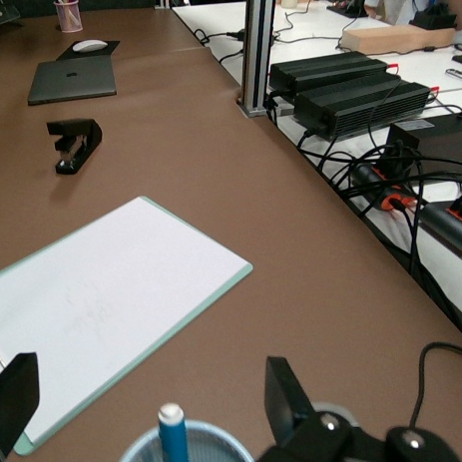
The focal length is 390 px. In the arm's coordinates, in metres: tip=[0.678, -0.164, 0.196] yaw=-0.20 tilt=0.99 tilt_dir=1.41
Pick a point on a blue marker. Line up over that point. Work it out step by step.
Blue marker: pixel (172, 432)
Going straight down, the gripper lands at: (171, 448)
Gap right in the image: about 0.001 m
Gap up in the image: about 0.006 m
Image right, in the arm's axes = (cos(yaw), sin(yaw)) = (cos(-0.20), sin(-0.20)) = (0.980, -0.199)
Image up, in the arm's axes = (-sin(yaw), cos(yaw)) = (0.199, 0.980)
Move = gap right * image right + gap up * image up = 0.001 * (0.980, -0.199) + 0.006 * (0.199, 0.980) = (0.002, 0.006) m
Target = tip + move = (0.678, -0.164) + (0.002, 0.006) = (0.680, -0.158) m
Distance to move = sqrt(0.002^2 + 0.006^2) = 0.006 m
Already lined up (within 0.02 m)? 0.006 < 0.02, so yes
